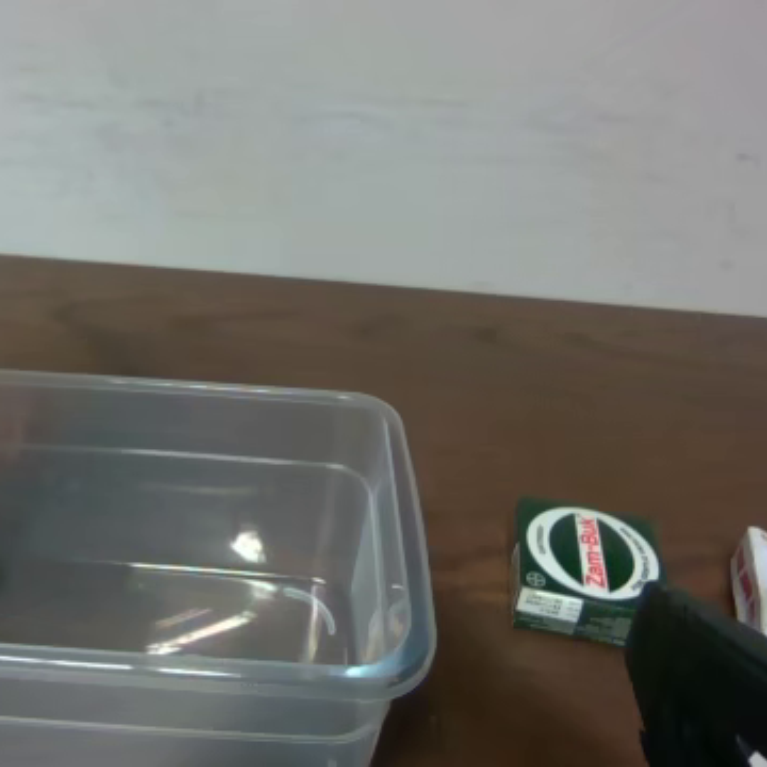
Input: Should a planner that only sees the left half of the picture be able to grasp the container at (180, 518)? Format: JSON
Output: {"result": "yes"}
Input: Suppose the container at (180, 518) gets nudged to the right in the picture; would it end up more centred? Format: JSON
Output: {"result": "yes"}
